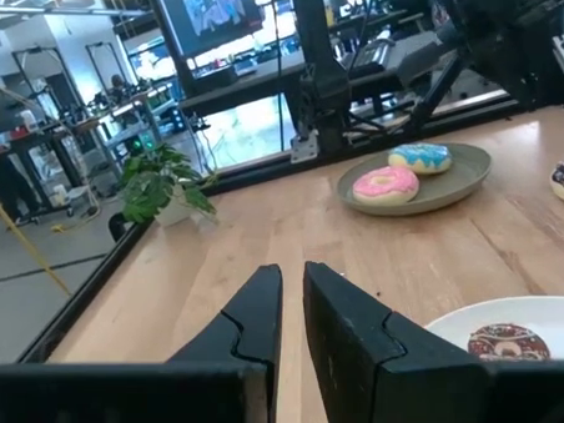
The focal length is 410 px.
The blue-iced donut near (x=421, y=159) sits on which side of the fingers, left or right?
right

Relative to my fingertips, how far to the side is the pink-iced donut near (x=386, y=182) in inches? Roughly is fine.
6 inches to the right

How far forward must the end effector still travel before its fingertips draw level with the pink-iced donut near (x=386, y=182) in inches? Roughly is fine.
approx. 15 inches

how far ahead along the gripper direction is the blue-iced donut near (x=421, y=159)
I need it in inches. Roughly is fine.
approx. 16 inches

